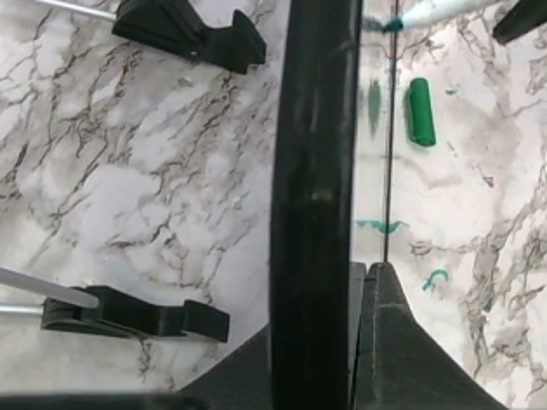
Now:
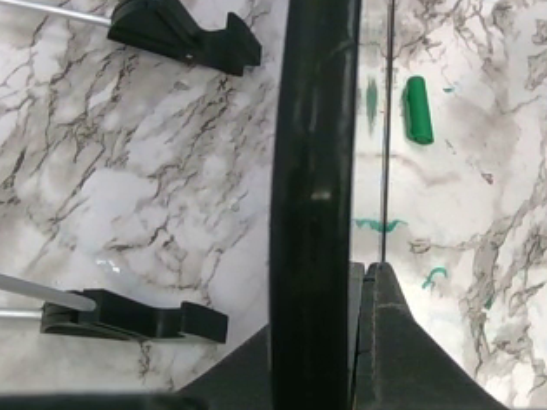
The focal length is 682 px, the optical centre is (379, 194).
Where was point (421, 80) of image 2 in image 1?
[423, 82]
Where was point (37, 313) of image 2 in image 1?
[38, 309]
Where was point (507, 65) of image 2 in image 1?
[510, 68]
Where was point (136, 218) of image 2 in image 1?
[138, 214]
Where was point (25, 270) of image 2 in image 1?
[26, 265]
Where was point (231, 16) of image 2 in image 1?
[237, 13]
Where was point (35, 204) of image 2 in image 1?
[37, 199]
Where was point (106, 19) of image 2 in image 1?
[111, 14]
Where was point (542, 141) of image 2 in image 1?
[543, 145]
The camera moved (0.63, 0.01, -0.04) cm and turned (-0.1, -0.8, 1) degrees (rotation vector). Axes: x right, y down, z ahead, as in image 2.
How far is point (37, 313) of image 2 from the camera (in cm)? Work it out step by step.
Match in image 1: (38, 309)
Lens distortion: small
With the camera's turn undone = (38, 309) rotated by (0.1, 0.8, -1) degrees = (52, 313)
Shift in x = 52 - 37 = 15 px
Pixels from centre = 52 - 379 = -327 px
Depth = (focal length * move right - pixels from centre * move ahead) / shift = (682 * 0.63 - (-327) * (-0.04)) / 15 = (429.66 - 13.08) / 15 = 416.58 / 15 = 27.8 cm
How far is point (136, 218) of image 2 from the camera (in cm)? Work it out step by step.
Match in image 1: (138, 214)
Lens distortion: small
With the camera's turn undone = (138, 214) rotated by (0.1, 0.8, -1) degrees = (149, 217)
Shift in x = 149 - 136 = 13 px
Pixels from centre = 149 - 379 = -230 px
Depth = (focal length * move right - pixels from centre * move ahead) / shift = (682 * 0.63 - (-230) * (-0.04)) / 13 = (429.66 - 9.2) / 13 = 420.46 / 13 = 32.3 cm
